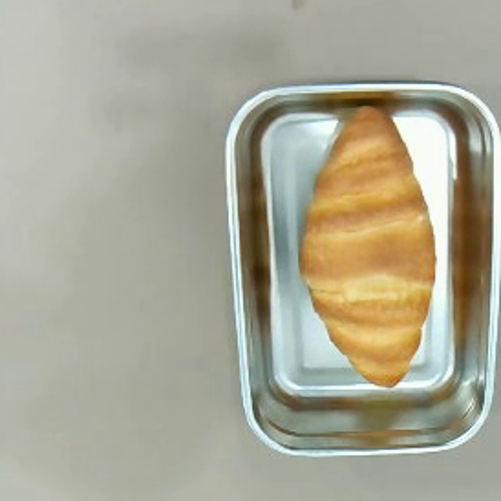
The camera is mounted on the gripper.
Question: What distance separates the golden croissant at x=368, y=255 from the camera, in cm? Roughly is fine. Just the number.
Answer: 31

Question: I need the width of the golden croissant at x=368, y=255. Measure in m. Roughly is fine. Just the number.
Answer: 0.06

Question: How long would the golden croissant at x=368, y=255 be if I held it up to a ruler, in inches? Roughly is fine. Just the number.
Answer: 5

